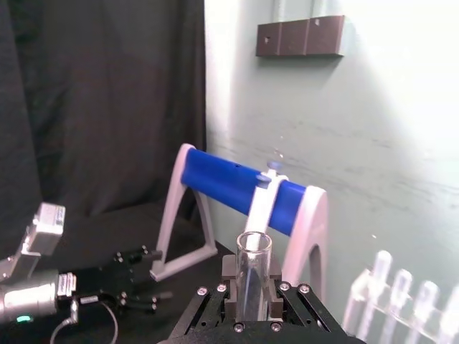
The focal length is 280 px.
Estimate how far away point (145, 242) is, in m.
0.705
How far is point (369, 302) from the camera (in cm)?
32.4
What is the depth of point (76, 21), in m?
0.638
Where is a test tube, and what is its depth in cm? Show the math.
Location: (252, 261)
Edge pixels: (236, 276), (269, 276)
Size in the image = 269 - 236 = 33 px
True size ≈ 1.6 cm
Distance = focal length × true size / size in the image = 280 × 1.6 / 33 = 13.6 cm
